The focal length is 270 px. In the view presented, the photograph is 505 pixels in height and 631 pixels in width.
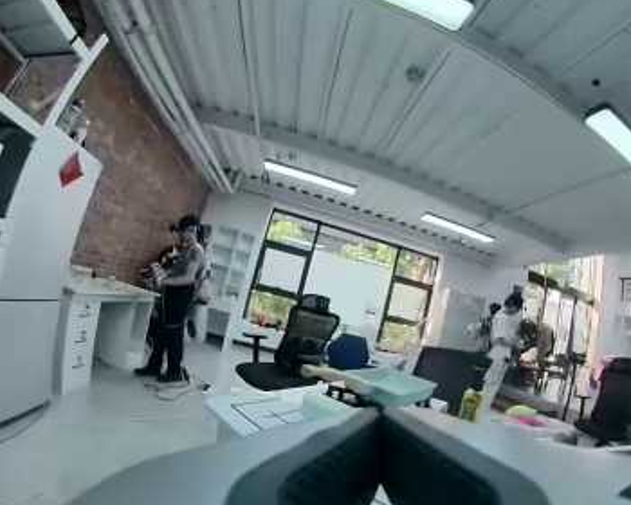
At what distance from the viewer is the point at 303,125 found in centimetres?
301.9

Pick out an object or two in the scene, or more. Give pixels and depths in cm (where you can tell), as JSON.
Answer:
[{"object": "pan", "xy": [381, 381]}, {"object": "person", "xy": [177, 296], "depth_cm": 232.5}]

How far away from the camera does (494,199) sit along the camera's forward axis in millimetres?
3056

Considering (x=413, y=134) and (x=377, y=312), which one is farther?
(x=377, y=312)

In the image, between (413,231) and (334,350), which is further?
(413,231)

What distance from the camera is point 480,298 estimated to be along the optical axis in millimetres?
4235

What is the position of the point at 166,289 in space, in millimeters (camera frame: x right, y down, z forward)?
(-1317, 303, 2329)

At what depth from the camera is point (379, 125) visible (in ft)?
8.583

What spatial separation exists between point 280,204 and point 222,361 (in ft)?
9.060

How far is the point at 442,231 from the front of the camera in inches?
173.52

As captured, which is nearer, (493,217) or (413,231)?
(493,217)

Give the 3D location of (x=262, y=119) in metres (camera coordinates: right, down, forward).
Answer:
(-0.662, -1.561, 3.142)

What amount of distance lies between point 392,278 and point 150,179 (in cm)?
382.8

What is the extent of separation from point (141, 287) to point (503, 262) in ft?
18.384

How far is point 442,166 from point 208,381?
344.0 cm

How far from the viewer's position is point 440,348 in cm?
132.2

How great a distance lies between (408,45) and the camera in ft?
5.342

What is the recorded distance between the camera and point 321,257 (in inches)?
185.54
